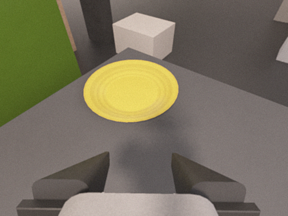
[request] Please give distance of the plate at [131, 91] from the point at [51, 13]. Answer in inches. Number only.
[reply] 20.7
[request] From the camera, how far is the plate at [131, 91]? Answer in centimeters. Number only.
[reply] 39.8
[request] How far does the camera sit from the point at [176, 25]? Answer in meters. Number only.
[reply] 2.385
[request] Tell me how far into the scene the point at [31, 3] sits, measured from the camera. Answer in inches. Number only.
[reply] 23.1
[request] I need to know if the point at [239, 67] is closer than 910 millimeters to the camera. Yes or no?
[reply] no
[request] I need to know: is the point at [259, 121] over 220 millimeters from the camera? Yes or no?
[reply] yes
